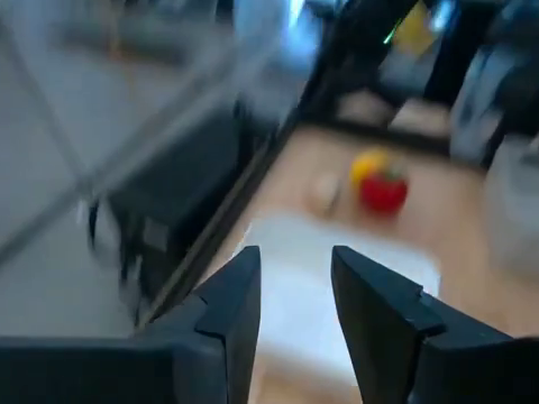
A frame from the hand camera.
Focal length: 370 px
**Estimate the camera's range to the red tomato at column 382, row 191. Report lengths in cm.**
49.3 cm

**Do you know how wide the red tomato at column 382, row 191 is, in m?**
0.064 m

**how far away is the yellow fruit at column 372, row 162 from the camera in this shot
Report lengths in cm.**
52.3 cm

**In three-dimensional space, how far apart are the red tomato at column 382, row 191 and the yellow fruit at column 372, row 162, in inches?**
2.1 in

